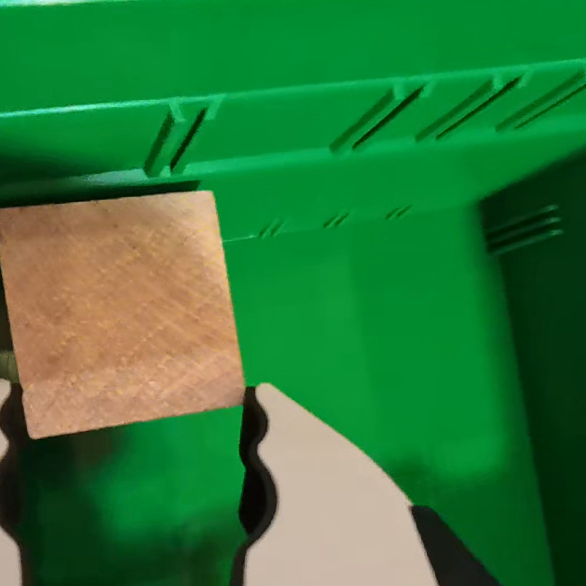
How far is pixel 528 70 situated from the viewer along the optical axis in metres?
0.152

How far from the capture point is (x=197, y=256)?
136 millimetres

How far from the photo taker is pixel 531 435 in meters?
0.233

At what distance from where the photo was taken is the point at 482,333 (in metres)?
0.233

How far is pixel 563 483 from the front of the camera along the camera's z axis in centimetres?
22.2

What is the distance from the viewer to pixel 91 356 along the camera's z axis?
0.395 ft

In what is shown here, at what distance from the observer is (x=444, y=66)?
14.0 centimetres
